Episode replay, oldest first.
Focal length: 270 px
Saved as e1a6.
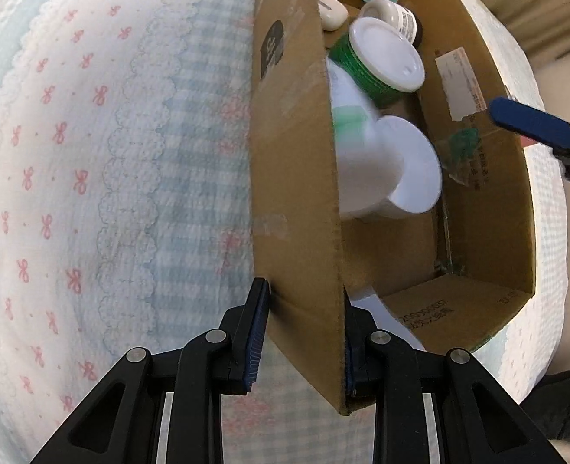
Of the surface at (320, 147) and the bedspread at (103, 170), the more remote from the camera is the bedspread at (103, 170).
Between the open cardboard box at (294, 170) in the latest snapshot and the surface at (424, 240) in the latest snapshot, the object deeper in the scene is the surface at (424, 240) in the latest snapshot.
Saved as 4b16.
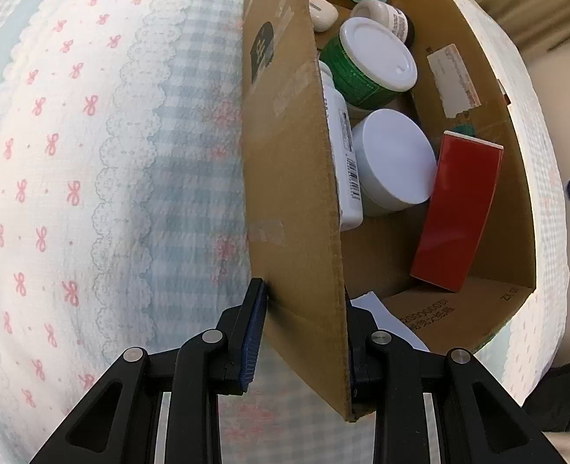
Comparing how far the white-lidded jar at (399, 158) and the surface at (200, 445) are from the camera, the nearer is the surface at (200, 445).
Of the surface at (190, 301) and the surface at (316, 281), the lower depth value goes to the surface at (316, 281).
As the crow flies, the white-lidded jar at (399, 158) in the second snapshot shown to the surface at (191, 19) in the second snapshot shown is 20.5 cm.
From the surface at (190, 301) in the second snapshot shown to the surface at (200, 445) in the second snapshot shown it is 10.7 cm.
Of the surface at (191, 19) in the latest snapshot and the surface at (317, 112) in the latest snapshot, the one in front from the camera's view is the surface at (317, 112) in the latest snapshot.
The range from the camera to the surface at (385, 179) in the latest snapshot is 13.8 cm.
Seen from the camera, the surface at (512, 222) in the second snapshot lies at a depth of 13.8 cm.
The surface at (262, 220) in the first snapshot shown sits 12.9 cm from the camera.
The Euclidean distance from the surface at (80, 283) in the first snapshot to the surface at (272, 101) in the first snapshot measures 14.6 cm.
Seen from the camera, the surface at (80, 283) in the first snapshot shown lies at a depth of 12.0 cm.
